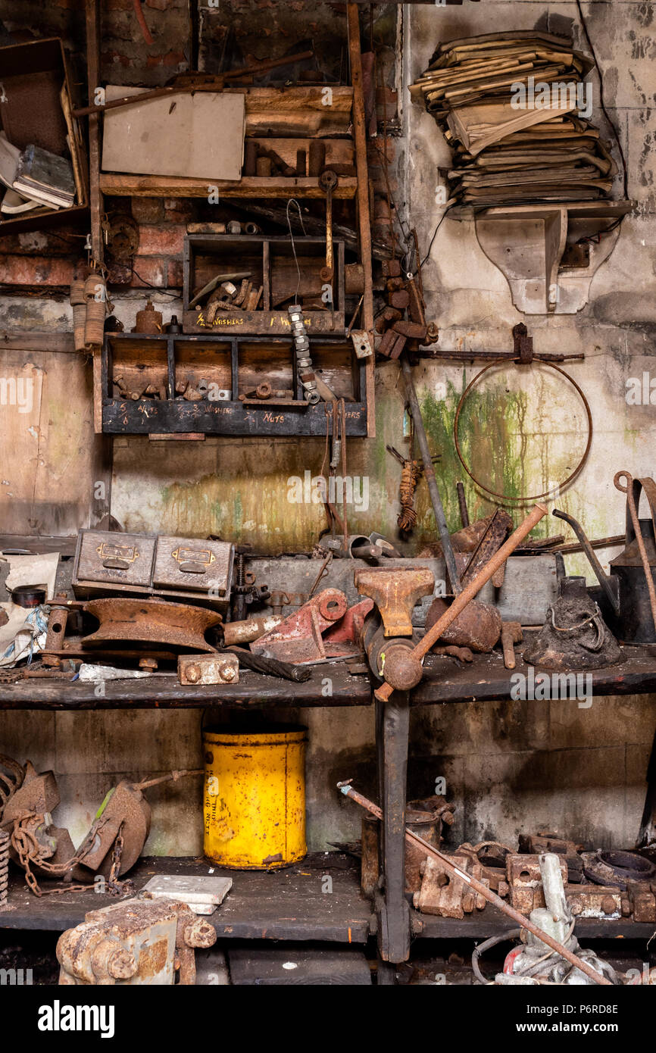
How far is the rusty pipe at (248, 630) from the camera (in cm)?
419.9
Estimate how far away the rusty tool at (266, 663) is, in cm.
384.4
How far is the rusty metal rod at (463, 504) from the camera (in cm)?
488.3
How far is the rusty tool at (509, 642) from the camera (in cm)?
410.5
